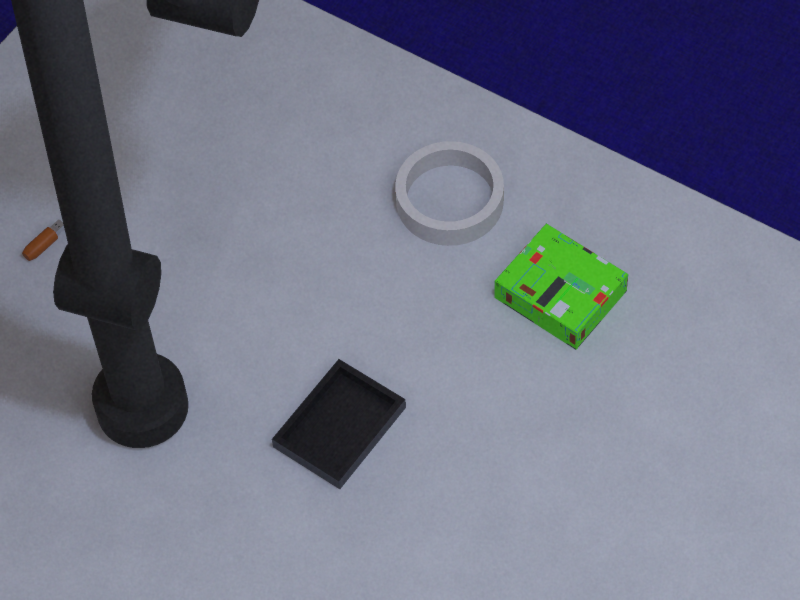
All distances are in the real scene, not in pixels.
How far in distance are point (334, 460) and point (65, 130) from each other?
430mm

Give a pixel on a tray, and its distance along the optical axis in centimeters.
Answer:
(339, 423), 177.6 centimeters

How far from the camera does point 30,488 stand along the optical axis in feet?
5.766

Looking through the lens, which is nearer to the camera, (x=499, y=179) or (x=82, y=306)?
(x=82, y=306)

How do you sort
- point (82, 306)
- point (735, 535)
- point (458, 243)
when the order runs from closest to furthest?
1. point (82, 306)
2. point (735, 535)
3. point (458, 243)

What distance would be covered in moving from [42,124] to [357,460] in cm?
43.3

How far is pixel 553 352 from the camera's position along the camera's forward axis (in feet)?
5.932

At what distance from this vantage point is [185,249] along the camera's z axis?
1876 millimetres

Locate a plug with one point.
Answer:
(43, 241)

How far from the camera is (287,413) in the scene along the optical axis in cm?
178.6

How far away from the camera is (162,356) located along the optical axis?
1.782 metres

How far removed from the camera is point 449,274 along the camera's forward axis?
1.853 metres

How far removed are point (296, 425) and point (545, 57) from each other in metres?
1.136

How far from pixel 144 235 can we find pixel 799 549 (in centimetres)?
62.0

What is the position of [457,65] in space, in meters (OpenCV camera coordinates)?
(0.074, -0.302, 2.793)

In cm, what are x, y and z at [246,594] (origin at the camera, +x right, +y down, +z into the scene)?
(-12.1, 23.1, 170.1)

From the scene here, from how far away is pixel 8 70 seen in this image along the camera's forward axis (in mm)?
1988

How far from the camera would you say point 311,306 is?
6.038 feet
